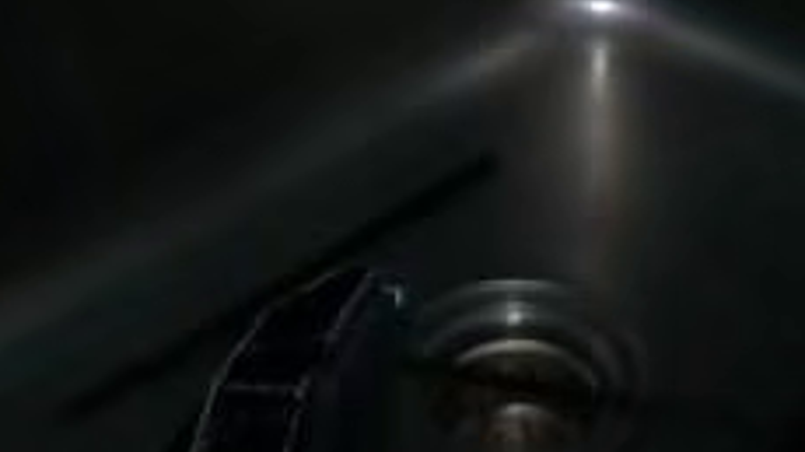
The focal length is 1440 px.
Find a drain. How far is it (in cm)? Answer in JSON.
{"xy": [526, 380], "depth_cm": 56.7}
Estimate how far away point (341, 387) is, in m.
0.097
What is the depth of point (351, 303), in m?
0.107
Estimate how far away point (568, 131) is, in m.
0.678
